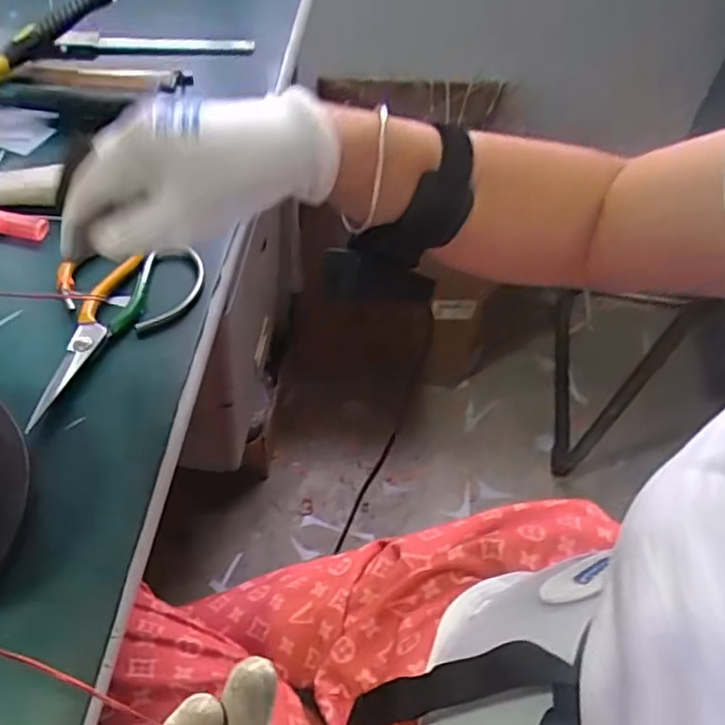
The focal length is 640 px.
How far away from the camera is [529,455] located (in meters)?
1.382

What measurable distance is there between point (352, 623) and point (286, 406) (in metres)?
0.969

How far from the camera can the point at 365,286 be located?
0.420 metres

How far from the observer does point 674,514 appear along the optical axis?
0.274 m

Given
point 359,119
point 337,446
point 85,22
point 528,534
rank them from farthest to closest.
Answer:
point 337,446 > point 85,22 > point 528,534 > point 359,119

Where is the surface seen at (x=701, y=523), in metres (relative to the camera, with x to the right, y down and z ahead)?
(0.119, 0.062, 0.259)

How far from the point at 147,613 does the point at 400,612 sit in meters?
0.192

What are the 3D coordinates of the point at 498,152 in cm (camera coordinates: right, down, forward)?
(6.9, -11.3, 41.2)

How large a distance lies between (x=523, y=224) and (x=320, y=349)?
99.8cm

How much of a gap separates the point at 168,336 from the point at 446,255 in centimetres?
18.5

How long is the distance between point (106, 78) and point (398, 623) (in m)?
0.568

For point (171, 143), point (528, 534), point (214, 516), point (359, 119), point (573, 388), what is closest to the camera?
point (171, 143)

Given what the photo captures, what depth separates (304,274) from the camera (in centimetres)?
129.5

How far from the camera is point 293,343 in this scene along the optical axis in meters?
1.369

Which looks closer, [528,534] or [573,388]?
[528,534]

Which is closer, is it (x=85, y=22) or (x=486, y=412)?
(x=85, y=22)

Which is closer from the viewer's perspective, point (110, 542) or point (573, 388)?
point (110, 542)

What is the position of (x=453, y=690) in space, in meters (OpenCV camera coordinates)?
(0.049, 0.183, 0.350)

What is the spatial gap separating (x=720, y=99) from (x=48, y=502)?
1.277 m

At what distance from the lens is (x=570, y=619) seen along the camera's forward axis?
35.1 centimetres

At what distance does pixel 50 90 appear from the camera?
593 millimetres

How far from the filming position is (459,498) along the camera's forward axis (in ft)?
4.248

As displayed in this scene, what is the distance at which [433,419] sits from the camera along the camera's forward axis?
4.635 ft
